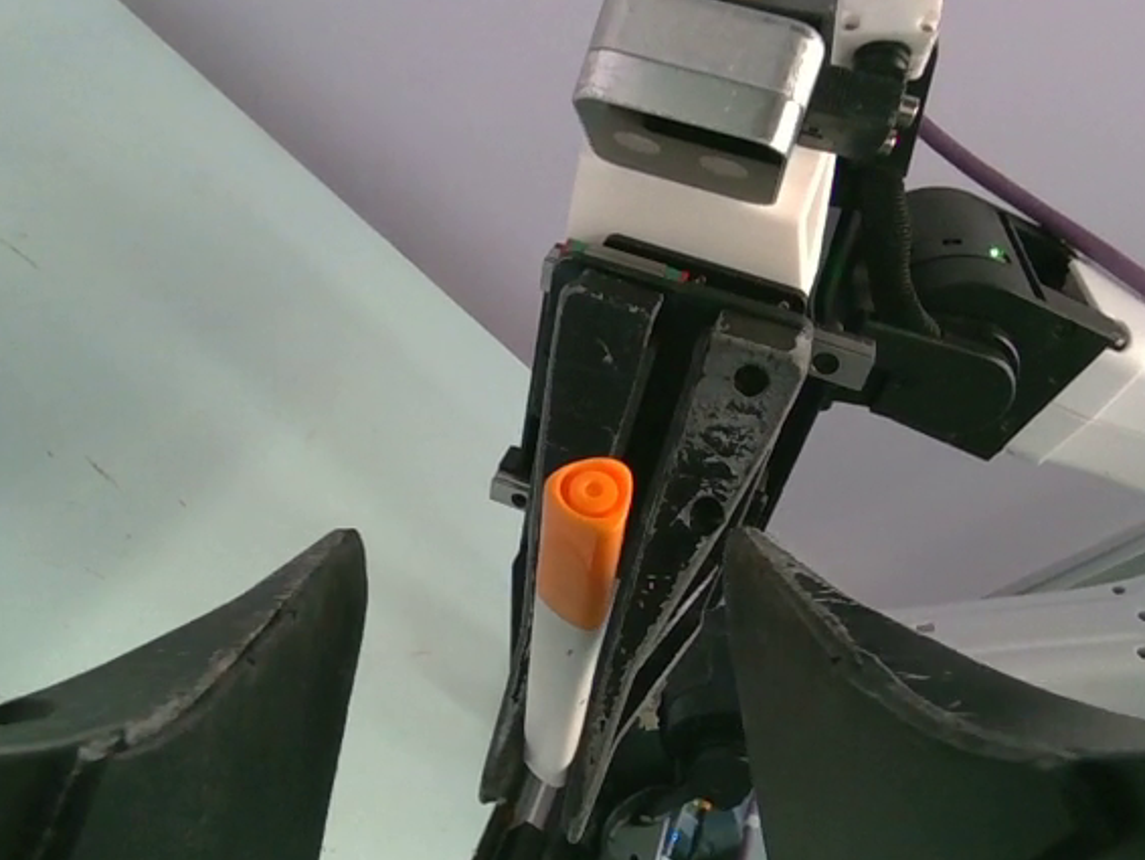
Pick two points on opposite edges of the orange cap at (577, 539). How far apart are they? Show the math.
Real size ≈ 1.2 cm
Edge pixels: (540, 532), (619, 548)
Size in pixels = √((619 - 540)² + (548 - 532)²) = 81 px
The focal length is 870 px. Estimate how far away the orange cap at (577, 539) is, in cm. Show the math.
Depth = focal length · real size / size in pixels = 870 · 1.2 / 81 = 12.9 cm
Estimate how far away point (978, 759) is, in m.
0.060
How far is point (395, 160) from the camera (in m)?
0.692
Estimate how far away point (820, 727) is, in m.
0.095
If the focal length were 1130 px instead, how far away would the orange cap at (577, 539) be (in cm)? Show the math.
Depth = focal length · real size / size in pixels = 1130 · 1.2 / 81 = 16.7 cm
